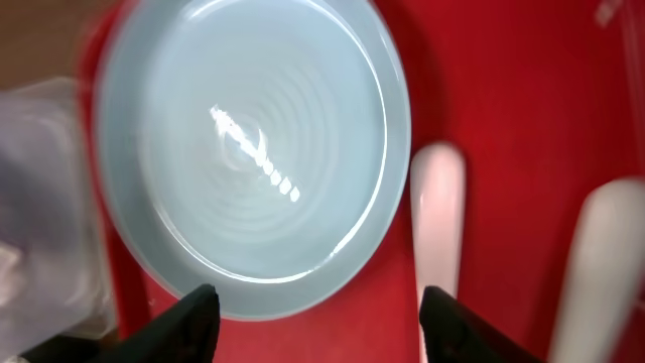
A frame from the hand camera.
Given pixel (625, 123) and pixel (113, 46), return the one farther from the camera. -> Probably pixel (113, 46).
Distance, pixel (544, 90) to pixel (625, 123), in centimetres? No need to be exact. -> The distance is about 3cm.
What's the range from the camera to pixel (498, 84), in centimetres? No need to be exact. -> Approximately 13cm.
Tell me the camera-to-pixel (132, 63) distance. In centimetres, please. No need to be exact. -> Roughly 19cm.
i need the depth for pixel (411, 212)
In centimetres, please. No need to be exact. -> It's about 15cm away.
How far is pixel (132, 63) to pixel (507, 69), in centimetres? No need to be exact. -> About 20cm, straight-line.
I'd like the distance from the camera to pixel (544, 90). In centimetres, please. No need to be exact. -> Roughly 13cm from the viewpoint.
